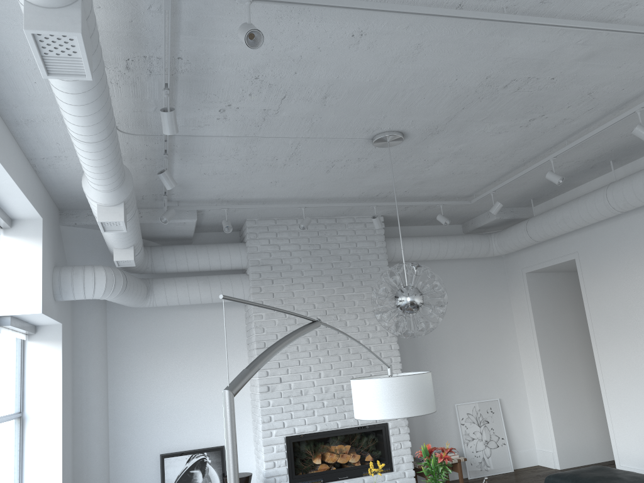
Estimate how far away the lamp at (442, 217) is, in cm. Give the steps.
Edge pixels: (440, 206), (450, 223)
Real size ≈ 22.4 cm
Size in pixels = √((450 - 440)² + (223 - 206)²) = 20 px
Focal length ≈ 560 px
Depth = focal length · real size / size in pixels = 560 · 22.4 / 20 = 627.2 cm
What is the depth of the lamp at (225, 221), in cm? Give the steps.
Edge pixels: (225, 209), (231, 232)
Real size ≈ 23.4 cm
Size in pixels = √((231 - 225)² + (232 - 209)²) = 24 px
Depth = focal length · real size / size in pixels = 560 · 23.4 / 24 = 546.0 cm
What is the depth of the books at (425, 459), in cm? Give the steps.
Edge pixels: (414, 460), (435, 455)
Real size ≈ 24.5 cm
Size in pixels = √((435 - 414)² + (460 - 455)²) = 22 px
Depth = focal length · real size / size in pixels = 560 · 24.5 / 22 = 623.6 cm
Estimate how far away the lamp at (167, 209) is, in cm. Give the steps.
Edge pixels: (167, 196), (162, 223)
Real size ≈ 25.0 cm
Size in pixels = √((167 - 162)² + (223 - 196)²) = 27 px
Depth = focal length · real size / size in pixels = 560 · 25.0 / 27 = 518.5 cm
